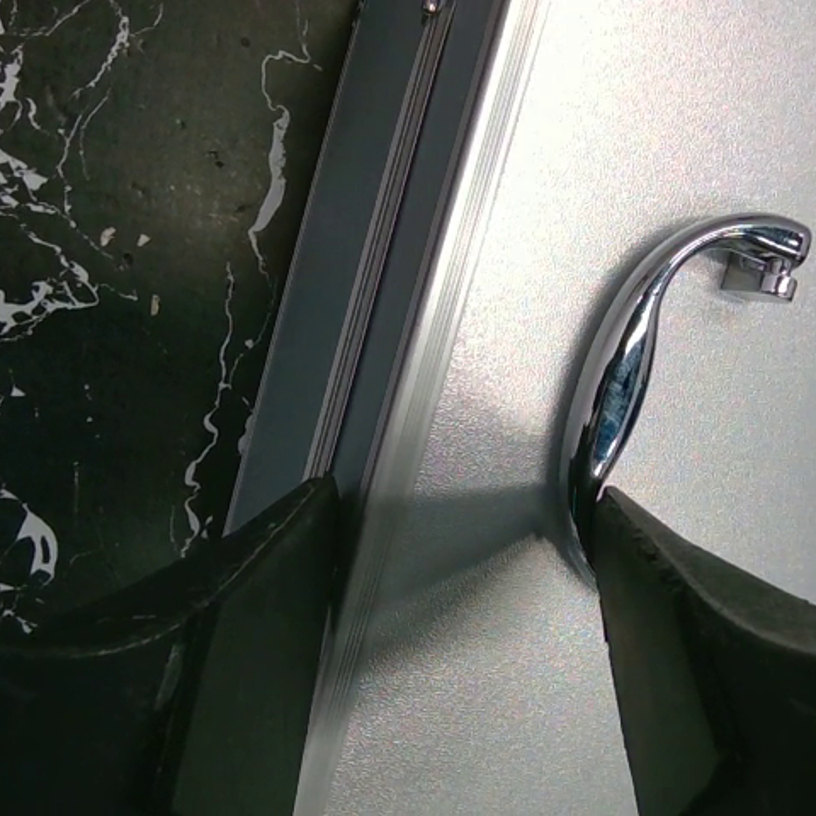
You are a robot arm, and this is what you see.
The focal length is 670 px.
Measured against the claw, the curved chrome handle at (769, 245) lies right.
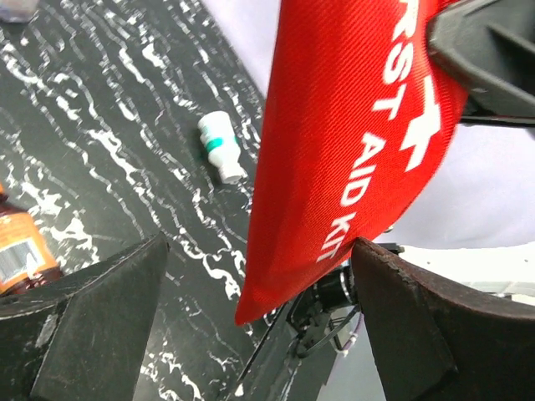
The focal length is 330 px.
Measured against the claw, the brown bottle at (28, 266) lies left.
